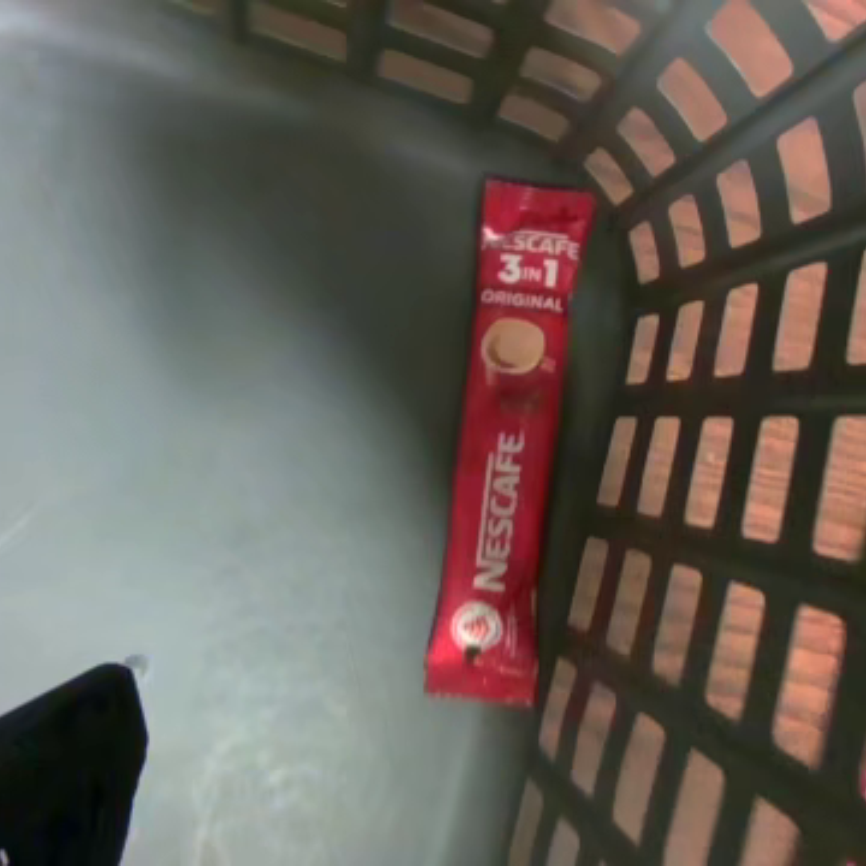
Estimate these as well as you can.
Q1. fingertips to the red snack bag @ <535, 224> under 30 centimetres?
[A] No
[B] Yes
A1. [B] Yes

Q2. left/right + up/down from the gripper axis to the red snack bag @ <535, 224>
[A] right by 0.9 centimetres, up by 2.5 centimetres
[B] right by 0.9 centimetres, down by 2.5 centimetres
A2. [A] right by 0.9 centimetres, up by 2.5 centimetres

